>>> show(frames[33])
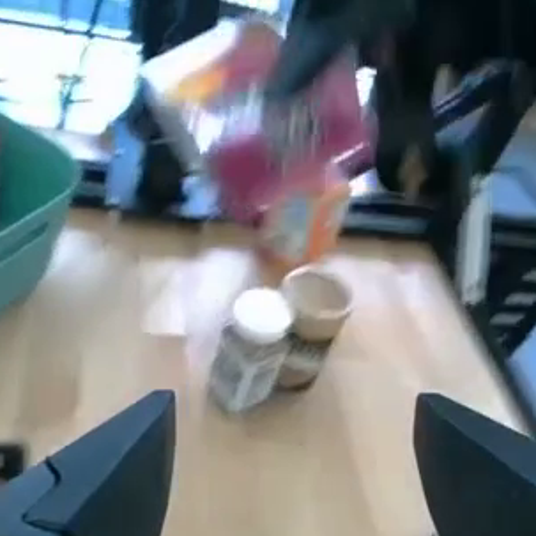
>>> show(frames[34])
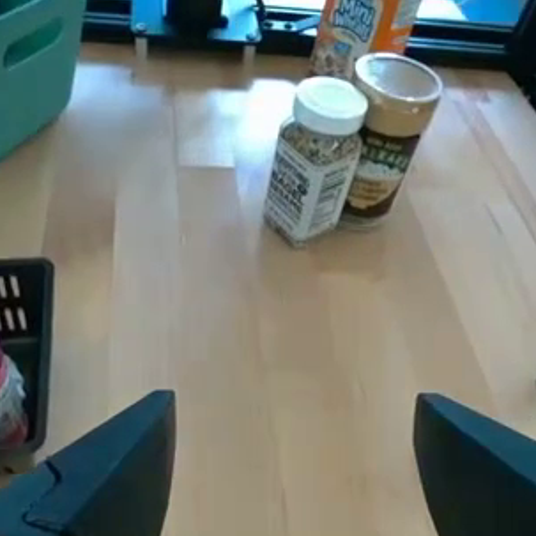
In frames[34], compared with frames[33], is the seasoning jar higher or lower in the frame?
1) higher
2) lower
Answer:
1
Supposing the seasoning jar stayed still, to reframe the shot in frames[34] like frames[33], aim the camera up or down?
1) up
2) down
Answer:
1
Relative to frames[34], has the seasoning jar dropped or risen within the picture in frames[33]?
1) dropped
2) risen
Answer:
1
